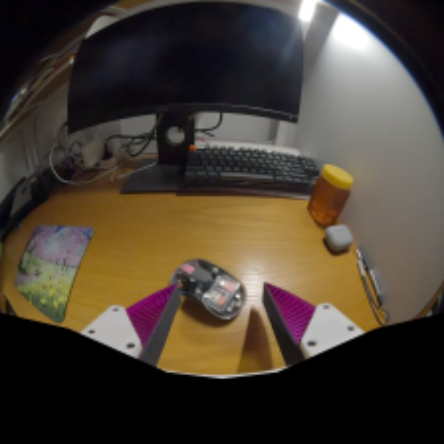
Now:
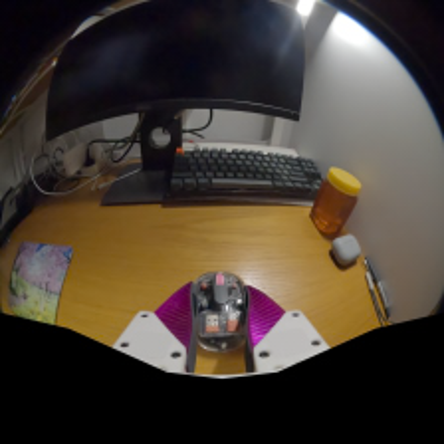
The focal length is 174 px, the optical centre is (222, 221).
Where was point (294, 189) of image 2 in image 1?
[293, 183]
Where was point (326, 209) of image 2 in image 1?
[321, 201]
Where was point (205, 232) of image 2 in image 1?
[213, 217]
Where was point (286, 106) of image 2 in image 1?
[286, 110]
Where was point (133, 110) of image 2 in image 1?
[151, 110]
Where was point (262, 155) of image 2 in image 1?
[266, 153]
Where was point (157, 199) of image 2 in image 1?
[172, 188]
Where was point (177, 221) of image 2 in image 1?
[189, 207]
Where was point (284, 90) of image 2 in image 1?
[284, 96]
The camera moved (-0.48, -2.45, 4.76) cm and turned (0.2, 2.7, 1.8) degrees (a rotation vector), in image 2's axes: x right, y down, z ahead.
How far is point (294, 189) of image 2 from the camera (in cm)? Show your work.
In image 1: (293, 183)
Lens distortion: too large to triangulate
Estimated depth: about 34.0 cm
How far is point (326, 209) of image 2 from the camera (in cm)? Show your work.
In image 1: (321, 201)
Lens distortion: too large to triangulate
Estimated depth: about 28.2 cm
